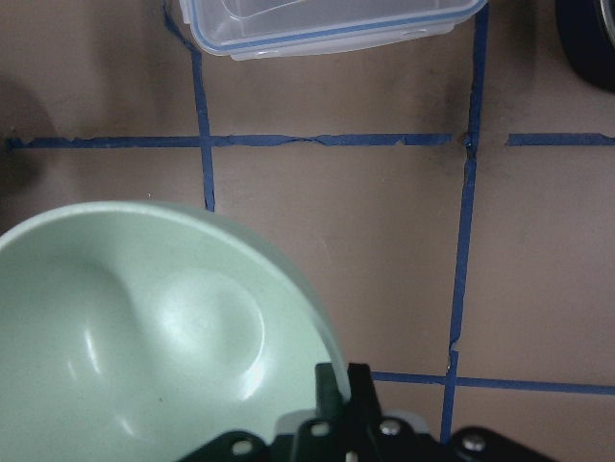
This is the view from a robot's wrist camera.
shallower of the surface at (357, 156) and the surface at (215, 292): the surface at (215, 292)
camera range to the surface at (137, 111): 412 mm
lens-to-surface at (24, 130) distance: 433 mm
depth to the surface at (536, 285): 408 mm
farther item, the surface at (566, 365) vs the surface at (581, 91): the surface at (566, 365)
